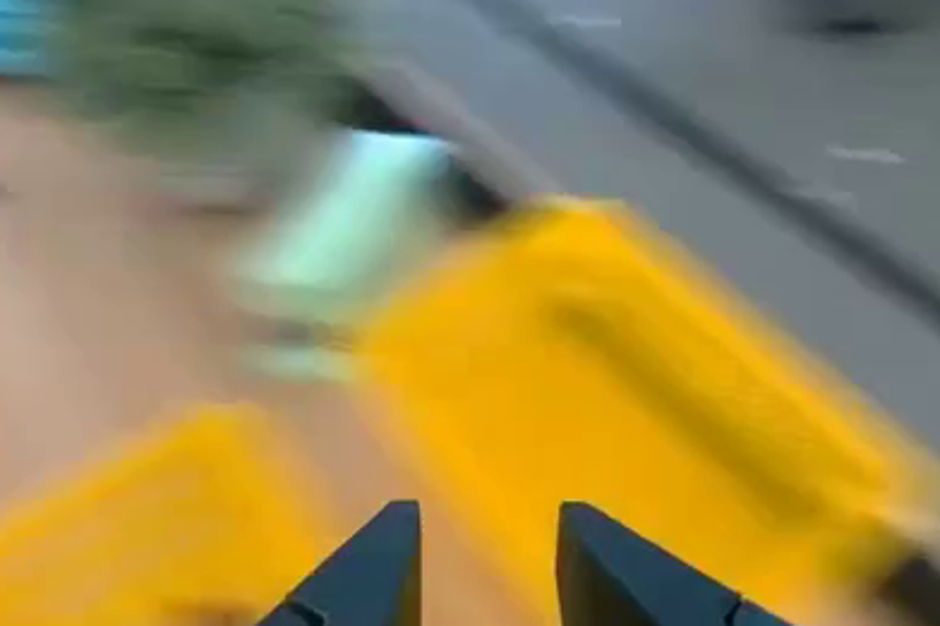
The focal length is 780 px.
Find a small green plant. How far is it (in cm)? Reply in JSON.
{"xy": [185, 34], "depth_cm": 28.3}
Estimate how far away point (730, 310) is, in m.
0.263
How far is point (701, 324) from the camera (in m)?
0.268
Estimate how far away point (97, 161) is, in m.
0.402
